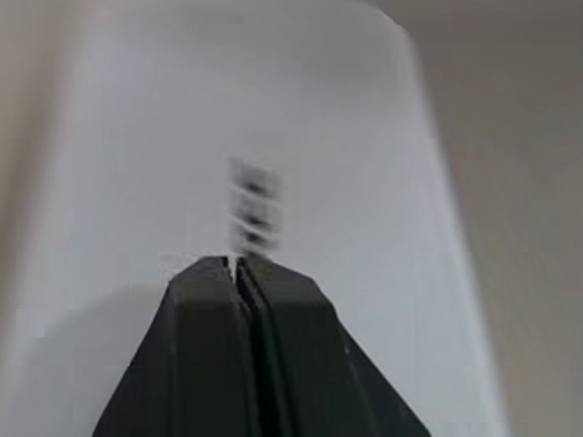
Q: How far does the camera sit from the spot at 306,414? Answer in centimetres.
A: 6.2 centimetres
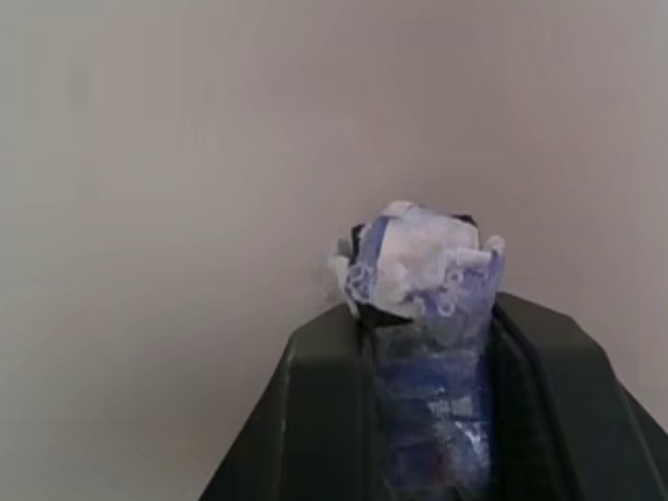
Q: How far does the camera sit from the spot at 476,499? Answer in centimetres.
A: 7.9 centimetres
